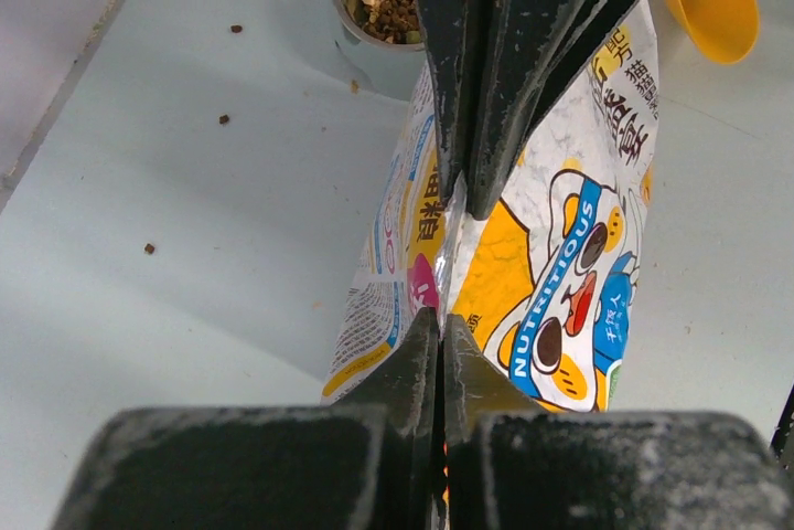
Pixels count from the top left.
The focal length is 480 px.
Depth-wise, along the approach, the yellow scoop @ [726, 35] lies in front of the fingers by 301 mm.
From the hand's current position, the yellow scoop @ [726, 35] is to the right.
